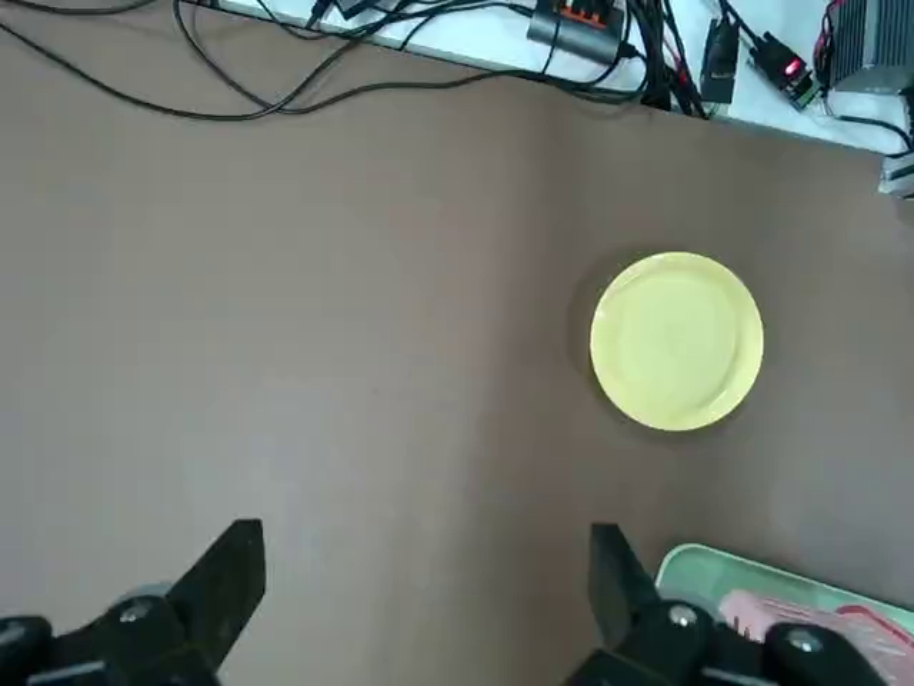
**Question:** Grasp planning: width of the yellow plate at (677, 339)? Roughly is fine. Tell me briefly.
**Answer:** The estimated width of the yellow plate at (677, 339) is 19 cm.

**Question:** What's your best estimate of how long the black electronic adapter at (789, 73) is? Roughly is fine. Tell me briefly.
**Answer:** Lengthwise, the black electronic adapter at (789, 73) comes in at around 9 cm.

